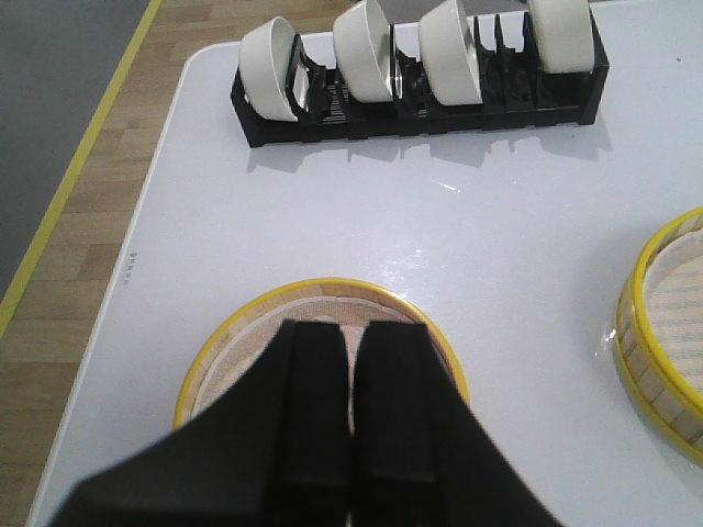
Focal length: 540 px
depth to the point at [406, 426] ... 8.0 centimeters
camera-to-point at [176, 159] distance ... 67.6 centimeters
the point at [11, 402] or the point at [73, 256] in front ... the point at [11, 402]
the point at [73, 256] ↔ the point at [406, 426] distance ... 186.1 centimeters
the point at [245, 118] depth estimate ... 63.7 centimeters
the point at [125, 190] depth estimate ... 185.4 centimeters
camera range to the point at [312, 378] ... 9.3 centimeters
